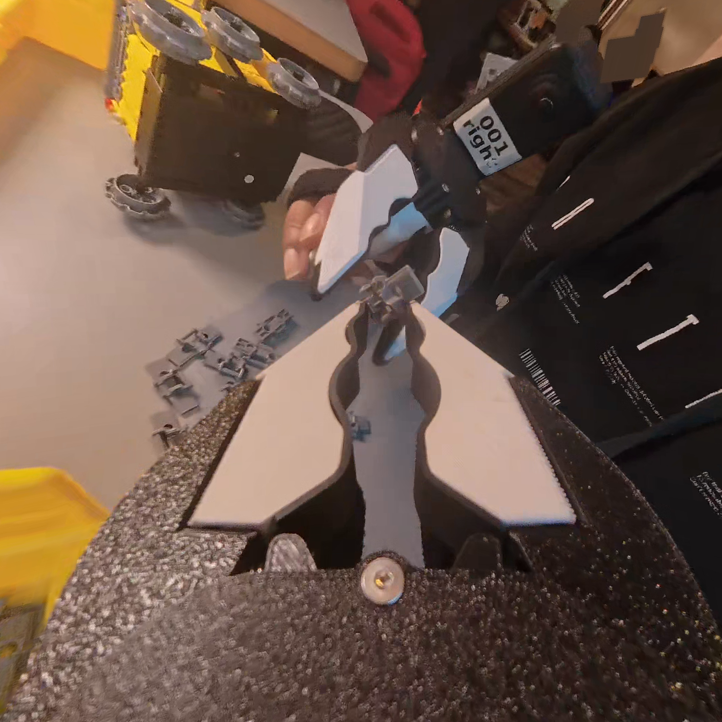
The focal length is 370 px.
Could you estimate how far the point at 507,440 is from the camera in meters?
0.077

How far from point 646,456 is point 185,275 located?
1.107ft

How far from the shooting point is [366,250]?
15.1 centimetres

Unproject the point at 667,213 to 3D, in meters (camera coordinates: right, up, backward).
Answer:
(0.212, 0.102, -0.234)

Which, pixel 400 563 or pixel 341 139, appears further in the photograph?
pixel 341 139

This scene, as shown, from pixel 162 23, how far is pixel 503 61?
3315 millimetres

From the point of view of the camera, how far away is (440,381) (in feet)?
0.310

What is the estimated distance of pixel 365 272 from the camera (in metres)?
0.272

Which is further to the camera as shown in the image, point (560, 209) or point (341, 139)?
point (341, 139)

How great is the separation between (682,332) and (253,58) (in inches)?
13.00

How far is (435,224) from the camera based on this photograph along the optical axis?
218 millimetres

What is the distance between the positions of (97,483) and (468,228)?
24.2 centimetres

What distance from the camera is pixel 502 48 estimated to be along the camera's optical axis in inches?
115.77

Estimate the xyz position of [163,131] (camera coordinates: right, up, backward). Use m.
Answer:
(-0.121, 0.143, -0.238)

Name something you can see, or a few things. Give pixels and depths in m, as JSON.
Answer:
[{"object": "small dark grey track link", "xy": [389, 289], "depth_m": 0.140}, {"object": "black-and-yellow toy vehicle", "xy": [209, 125], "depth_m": 0.249}]

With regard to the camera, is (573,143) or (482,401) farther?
(573,143)

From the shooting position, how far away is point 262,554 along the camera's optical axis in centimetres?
6.5

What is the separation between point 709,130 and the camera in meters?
0.228
